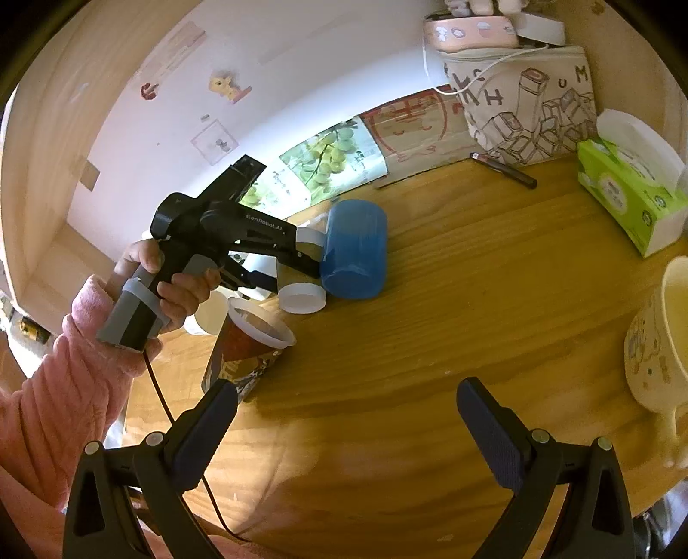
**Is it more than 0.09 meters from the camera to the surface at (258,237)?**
Yes.

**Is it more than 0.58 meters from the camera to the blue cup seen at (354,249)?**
No.

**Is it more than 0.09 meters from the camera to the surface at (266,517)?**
Yes.

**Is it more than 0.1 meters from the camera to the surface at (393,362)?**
Yes.

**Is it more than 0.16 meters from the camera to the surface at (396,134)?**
Yes.

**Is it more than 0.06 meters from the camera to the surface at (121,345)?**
Yes.

